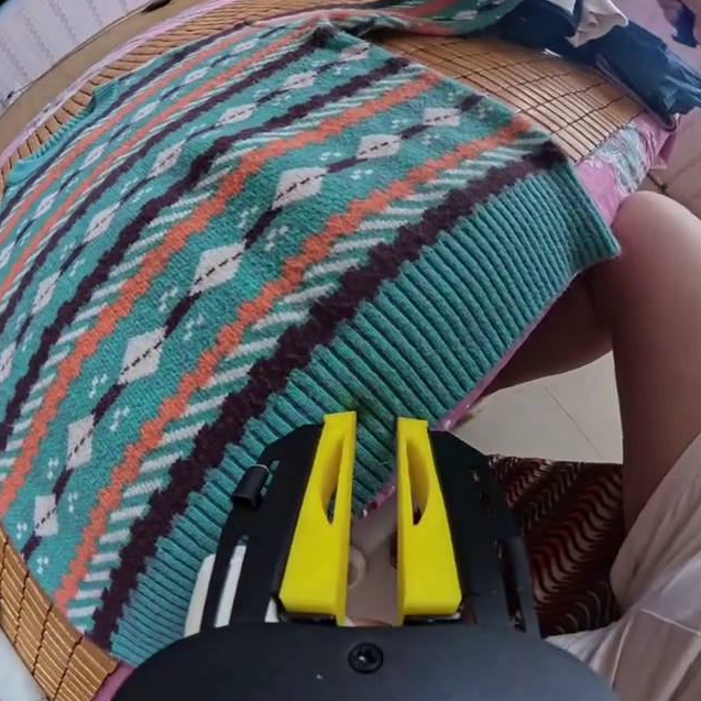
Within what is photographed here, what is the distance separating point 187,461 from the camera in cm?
14.7

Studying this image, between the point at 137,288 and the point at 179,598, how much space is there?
192mm

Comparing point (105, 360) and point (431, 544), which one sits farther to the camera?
point (105, 360)

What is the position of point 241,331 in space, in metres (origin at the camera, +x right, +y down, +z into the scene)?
(-0.059, -0.011, 0.166)

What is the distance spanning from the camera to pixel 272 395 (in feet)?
0.515

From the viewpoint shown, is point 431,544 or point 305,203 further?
point 305,203

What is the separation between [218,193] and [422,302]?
15.4cm

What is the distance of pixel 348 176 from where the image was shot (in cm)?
19.0

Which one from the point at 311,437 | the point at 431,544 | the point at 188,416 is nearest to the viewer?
the point at 431,544

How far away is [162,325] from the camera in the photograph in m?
0.172

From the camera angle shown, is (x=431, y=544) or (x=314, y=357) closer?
(x=431, y=544)

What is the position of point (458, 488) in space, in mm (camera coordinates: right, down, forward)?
(31, 39, 80)

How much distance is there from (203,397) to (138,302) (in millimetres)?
83

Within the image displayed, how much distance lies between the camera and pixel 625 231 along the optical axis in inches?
8.84

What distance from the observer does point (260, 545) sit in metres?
0.065

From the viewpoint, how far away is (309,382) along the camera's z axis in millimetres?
159

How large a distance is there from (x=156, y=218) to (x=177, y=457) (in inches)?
6.38

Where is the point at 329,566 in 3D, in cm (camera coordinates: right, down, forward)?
(-0.6, 4.8, 6.0)

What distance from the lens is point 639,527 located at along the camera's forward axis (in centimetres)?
13.6

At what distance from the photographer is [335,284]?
0.558ft

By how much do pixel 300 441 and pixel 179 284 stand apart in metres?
0.135

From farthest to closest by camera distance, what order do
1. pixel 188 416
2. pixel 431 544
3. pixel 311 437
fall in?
pixel 188 416 > pixel 311 437 > pixel 431 544
